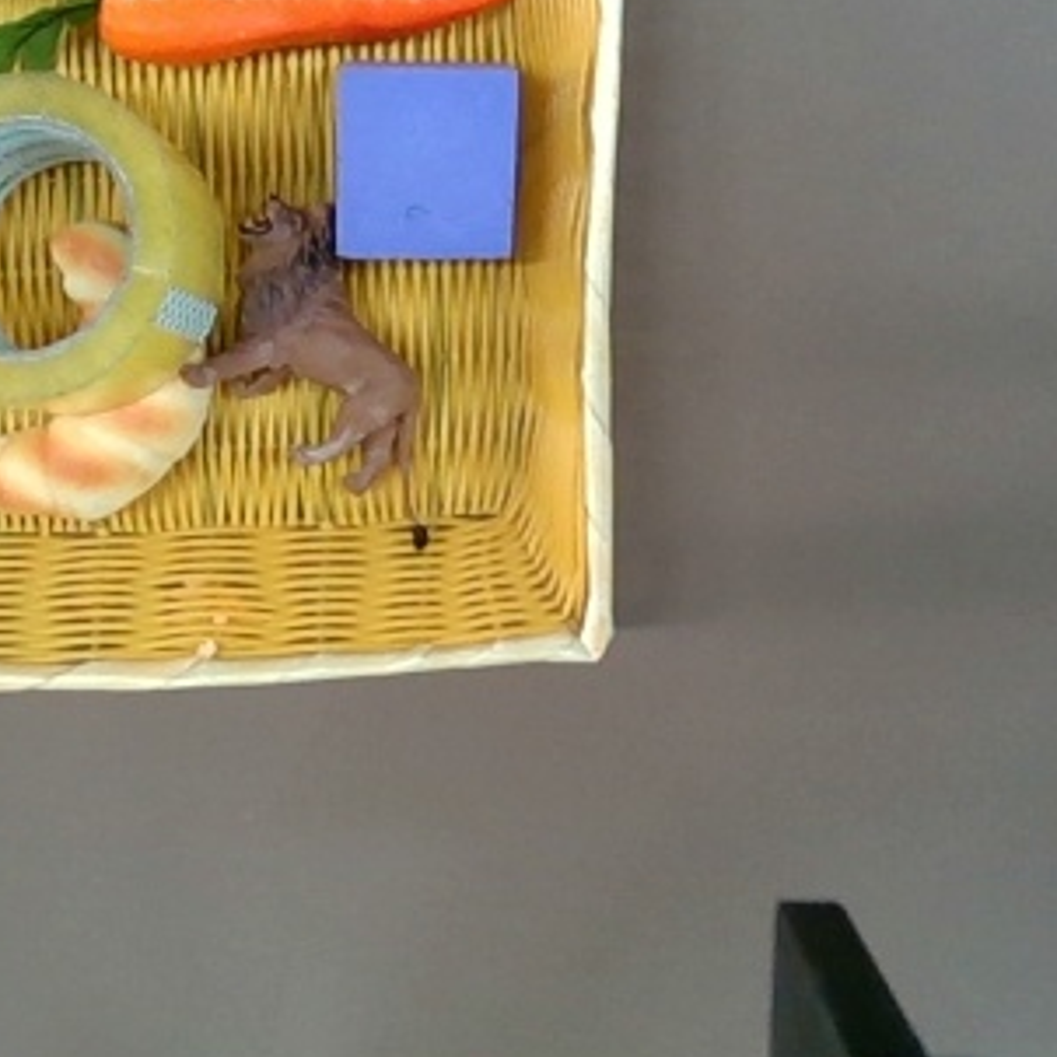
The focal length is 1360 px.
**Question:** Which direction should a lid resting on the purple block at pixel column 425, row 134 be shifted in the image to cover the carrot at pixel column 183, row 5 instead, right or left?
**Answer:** left

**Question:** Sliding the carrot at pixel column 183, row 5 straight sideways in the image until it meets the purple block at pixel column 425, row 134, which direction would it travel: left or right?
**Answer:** right

